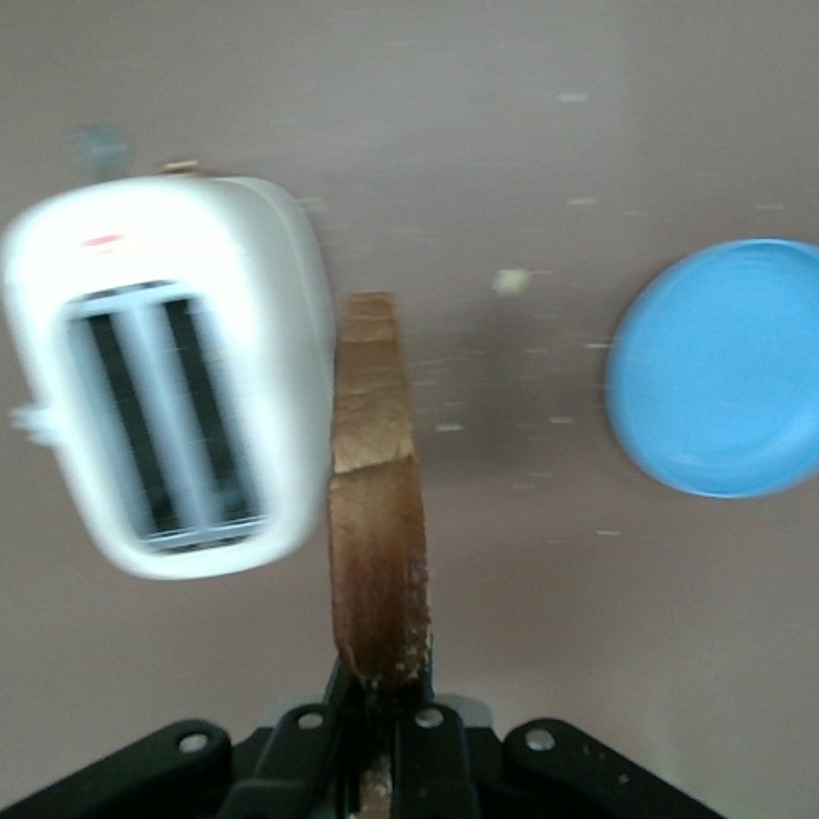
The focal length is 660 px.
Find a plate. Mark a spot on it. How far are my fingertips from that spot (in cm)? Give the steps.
Where the fingertips would meet: at (386, 667), depth ≈ 16.4 cm
Plate: at (749, 359), depth ≈ 50.7 cm
Forward = object depth − fingertip depth = 50.7 − 16.4 = 34.3 cm
Right of the fingertips ≈ 25.9 cm
Down from the fingertips ≈ -10.7 cm
Straight-line distance = √(forward² + right² + down²) = √(34.3² + 25.9² + (-10.7)²) = 44.3 cm
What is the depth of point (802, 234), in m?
0.484
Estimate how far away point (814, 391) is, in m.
0.513
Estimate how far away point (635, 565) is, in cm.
56.7
